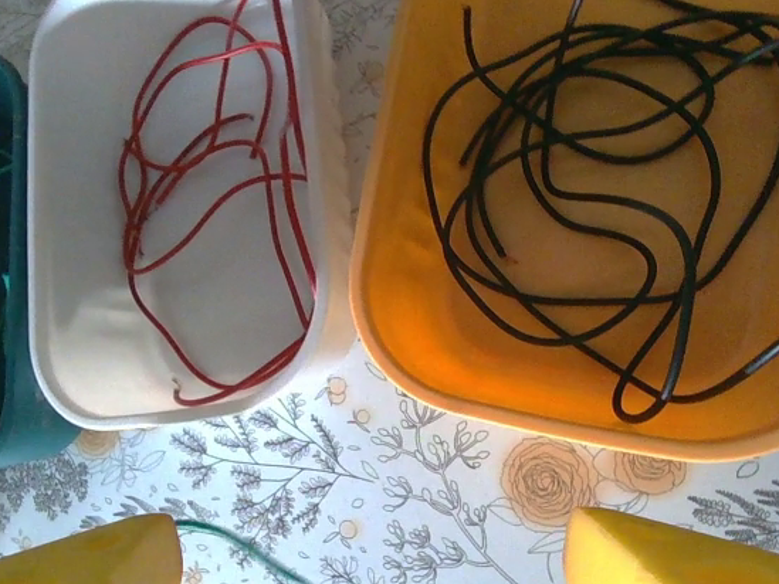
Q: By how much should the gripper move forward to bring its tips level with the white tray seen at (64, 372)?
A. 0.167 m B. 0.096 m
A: A
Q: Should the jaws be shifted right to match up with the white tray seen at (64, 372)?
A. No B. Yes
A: A
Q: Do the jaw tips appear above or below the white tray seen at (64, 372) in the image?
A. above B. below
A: B
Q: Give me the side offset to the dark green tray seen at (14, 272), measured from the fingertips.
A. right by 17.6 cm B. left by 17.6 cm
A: B
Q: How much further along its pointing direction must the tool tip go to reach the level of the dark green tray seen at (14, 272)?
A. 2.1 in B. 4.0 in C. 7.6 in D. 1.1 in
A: C
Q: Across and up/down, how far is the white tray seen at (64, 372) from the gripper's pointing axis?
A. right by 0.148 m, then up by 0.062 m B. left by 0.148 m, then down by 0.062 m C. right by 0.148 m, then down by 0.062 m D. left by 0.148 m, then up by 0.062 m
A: B
